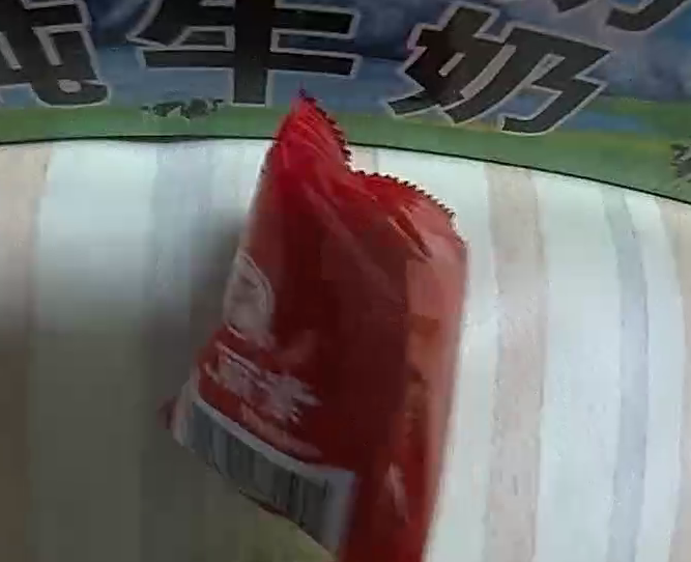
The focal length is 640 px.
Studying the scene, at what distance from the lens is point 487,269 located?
121mm

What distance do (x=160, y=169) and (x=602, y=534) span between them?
11.1 cm

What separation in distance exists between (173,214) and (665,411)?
0.348 ft

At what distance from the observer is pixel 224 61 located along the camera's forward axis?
0.309ft

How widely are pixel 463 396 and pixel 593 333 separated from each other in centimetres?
3.2

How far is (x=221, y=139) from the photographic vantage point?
0.12m

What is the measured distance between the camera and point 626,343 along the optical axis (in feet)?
0.40

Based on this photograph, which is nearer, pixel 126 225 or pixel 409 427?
pixel 409 427

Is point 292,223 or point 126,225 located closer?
point 292,223

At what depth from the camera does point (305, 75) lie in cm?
9.9

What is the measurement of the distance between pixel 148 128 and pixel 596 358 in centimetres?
9.6

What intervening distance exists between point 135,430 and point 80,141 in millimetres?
57

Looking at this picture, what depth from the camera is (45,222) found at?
109mm

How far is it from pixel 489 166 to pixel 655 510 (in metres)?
0.08

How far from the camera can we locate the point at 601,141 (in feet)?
0.37

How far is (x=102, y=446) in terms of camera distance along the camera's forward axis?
101 mm

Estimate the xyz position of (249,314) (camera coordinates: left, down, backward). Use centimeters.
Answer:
(1.3, 0.4, -8.5)

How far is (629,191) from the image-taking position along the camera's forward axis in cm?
13.2

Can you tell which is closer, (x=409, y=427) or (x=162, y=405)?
(x=409, y=427)

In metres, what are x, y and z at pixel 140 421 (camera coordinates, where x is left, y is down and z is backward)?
(0.035, 0.023, -0.103)

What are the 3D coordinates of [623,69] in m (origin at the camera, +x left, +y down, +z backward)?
(-0.044, -0.035, -0.091)
